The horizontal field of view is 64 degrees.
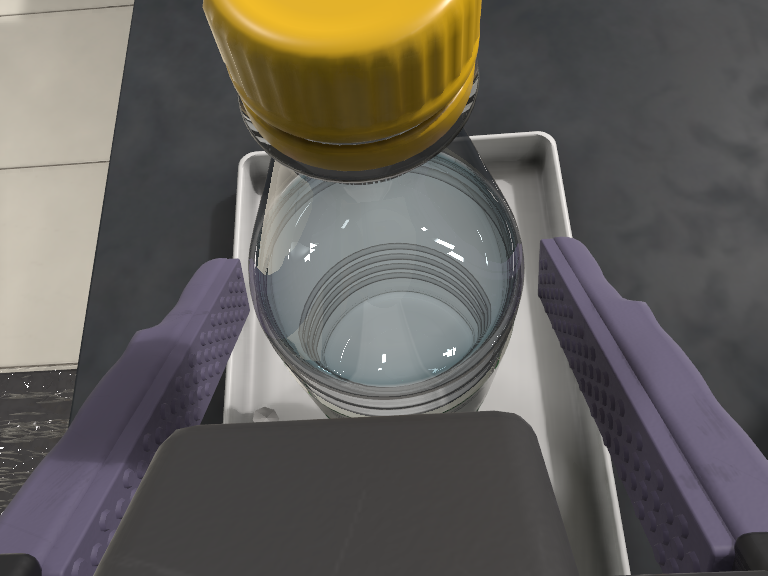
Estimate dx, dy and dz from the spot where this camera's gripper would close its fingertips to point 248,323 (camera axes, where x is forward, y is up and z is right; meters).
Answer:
(0.110, -0.020, -0.064)

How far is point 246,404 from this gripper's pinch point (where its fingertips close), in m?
0.127

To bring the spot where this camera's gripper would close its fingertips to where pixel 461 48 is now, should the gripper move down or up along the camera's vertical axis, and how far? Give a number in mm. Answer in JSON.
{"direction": "up", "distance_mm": 23}

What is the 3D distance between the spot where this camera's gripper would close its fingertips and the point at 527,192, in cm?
15.3

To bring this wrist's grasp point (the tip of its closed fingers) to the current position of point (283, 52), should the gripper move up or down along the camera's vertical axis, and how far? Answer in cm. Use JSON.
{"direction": "up", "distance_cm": 2.0}

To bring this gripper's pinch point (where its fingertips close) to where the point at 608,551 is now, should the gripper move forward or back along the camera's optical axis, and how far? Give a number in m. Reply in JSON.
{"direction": "forward", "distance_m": 0.062}

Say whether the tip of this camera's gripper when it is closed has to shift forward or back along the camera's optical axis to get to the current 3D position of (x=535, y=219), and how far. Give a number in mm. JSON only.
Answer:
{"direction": "forward", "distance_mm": 124}

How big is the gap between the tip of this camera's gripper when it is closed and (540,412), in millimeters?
124

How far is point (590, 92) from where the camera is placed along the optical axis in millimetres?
321

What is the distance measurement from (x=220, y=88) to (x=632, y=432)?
30.4cm

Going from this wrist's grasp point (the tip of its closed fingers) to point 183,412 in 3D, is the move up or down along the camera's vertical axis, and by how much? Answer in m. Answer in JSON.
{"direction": "down", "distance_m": 0.028}

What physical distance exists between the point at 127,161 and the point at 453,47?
0.300 metres

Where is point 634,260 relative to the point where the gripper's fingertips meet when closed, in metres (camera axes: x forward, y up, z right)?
(0.116, 0.009, 0.115)

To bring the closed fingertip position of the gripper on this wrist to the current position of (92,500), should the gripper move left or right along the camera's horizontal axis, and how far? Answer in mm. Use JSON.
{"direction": "left", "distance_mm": 44}

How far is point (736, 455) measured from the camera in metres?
0.086

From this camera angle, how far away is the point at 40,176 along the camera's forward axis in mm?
1178

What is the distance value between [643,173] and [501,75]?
0.091 m

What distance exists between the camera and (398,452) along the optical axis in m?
0.046

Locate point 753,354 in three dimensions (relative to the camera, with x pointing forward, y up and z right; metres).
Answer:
(0.264, -0.029, 0.160)

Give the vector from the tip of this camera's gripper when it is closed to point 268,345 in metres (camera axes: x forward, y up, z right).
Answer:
(0.109, -0.030, -0.054)
